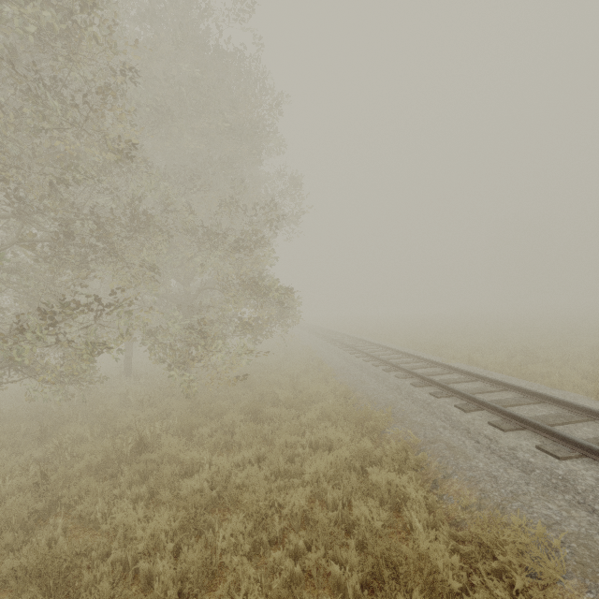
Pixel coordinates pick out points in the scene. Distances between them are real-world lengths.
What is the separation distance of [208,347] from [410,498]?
6.55 metres

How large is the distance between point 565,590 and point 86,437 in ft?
30.5

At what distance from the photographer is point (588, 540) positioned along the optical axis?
11.0ft

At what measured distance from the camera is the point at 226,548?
3834 millimetres

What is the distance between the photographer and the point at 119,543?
4.49 m

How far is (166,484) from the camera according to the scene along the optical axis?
526 centimetres

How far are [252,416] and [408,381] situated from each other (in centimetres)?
508

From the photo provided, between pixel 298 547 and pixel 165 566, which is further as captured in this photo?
pixel 298 547

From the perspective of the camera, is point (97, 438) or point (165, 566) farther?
point (97, 438)

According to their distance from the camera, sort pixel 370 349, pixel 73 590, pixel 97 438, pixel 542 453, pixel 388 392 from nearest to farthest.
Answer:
1. pixel 73 590
2. pixel 542 453
3. pixel 97 438
4. pixel 388 392
5. pixel 370 349

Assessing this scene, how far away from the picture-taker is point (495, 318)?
34062 mm

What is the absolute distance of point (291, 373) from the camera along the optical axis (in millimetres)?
12945

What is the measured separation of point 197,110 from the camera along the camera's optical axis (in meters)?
10.4

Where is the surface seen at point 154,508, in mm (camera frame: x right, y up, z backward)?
(-2291, -3315, -4746)

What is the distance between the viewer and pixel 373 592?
348cm

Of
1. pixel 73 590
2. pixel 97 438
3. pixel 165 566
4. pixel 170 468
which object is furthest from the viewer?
pixel 97 438

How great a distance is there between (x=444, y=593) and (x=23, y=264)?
12.5m

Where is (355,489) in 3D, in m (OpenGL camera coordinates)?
(0.93, -3.18, -5.03)

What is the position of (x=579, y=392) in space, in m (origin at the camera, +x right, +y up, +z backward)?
(8.20, -2.73, -8.77)

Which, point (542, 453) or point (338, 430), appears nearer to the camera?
point (542, 453)

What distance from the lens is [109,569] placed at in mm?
3639

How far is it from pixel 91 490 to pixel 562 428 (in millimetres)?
8589

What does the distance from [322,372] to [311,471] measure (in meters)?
7.35
